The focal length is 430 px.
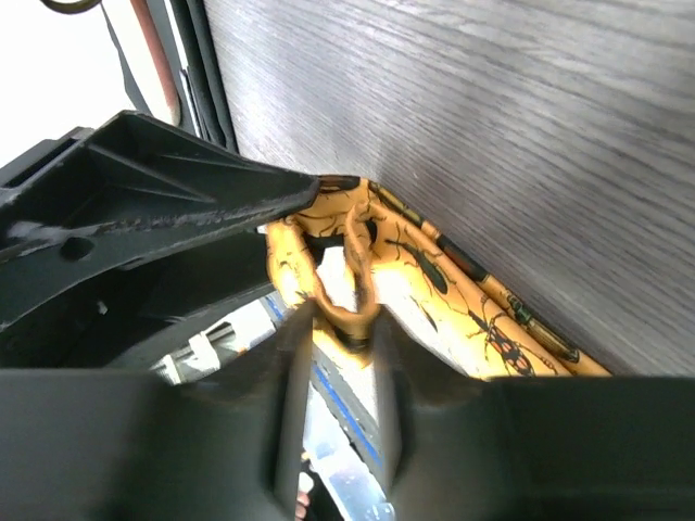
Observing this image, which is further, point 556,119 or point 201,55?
point 201,55

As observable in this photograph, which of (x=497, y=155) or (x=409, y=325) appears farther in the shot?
(x=409, y=325)

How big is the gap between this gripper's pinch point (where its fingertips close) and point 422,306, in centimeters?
2.8

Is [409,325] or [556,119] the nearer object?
[556,119]

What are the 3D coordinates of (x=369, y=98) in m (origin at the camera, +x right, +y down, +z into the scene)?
(0.007, -0.057, 0.150)

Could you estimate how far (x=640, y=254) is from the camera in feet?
0.294

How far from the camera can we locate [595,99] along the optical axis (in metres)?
0.084

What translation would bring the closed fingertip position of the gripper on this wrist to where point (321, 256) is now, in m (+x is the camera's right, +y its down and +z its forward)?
(-0.008, -0.019, 0.013)

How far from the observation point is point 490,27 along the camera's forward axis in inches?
3.83

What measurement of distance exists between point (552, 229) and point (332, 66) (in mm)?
104

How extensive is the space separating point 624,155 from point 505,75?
3.3 cm

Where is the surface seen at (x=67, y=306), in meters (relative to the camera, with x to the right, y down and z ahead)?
(-0.104, 0.017, 0.155)

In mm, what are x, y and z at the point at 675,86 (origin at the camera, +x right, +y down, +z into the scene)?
(56, -30, 72)

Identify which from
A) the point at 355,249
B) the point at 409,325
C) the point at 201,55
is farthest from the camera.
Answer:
the point at 201,55

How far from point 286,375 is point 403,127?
92mm

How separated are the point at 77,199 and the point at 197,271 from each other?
2.07 inches

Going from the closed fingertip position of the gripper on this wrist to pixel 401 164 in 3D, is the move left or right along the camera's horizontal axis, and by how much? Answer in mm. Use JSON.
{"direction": "right", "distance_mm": 21}

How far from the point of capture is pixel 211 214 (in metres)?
0.144

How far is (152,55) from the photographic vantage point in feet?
1.210

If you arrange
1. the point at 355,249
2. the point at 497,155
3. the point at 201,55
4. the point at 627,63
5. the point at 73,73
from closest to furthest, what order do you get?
the point at 627,63
the point at 497,155
the point at 355,249
the point at 201,55
the point at 73,73

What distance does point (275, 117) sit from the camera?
0.766 feet

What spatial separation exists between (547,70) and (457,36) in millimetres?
27

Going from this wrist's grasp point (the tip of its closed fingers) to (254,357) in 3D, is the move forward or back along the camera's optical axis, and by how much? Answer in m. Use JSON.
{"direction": "back", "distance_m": 0.057}

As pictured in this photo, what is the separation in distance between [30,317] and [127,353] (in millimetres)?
33

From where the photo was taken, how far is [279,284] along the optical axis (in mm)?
158

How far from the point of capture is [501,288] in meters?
0.130

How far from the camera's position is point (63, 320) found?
154mm
